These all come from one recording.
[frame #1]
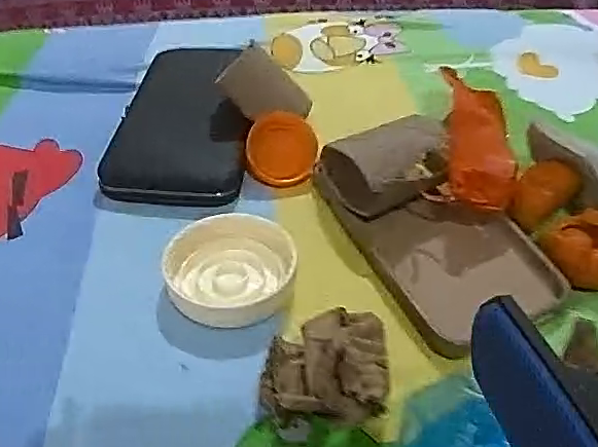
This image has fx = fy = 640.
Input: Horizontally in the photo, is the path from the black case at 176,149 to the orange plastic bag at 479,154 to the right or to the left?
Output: Right.
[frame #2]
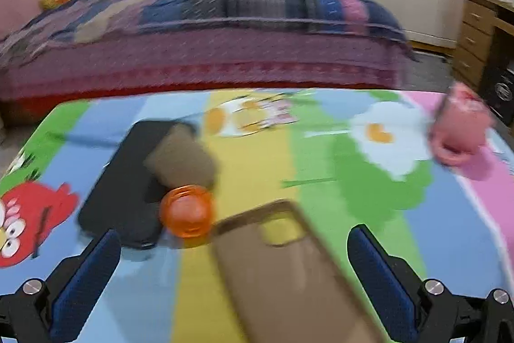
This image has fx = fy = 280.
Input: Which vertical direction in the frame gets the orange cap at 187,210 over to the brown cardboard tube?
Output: Up.
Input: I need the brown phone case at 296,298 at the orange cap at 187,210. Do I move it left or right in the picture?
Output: Left.
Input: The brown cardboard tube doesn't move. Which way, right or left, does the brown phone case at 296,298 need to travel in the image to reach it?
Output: Left.
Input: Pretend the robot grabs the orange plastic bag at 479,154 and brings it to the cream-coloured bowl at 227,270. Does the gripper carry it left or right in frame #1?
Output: Left.
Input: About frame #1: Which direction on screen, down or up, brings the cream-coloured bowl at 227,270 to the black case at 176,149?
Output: Up.
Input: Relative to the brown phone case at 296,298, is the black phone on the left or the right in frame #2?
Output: Left.
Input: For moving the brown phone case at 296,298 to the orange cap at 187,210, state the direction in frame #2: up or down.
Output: Up.
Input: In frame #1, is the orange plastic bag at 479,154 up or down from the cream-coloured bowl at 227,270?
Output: Up.
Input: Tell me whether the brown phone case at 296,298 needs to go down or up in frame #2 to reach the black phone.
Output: Up.
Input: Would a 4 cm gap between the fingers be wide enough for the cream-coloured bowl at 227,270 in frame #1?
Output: No.
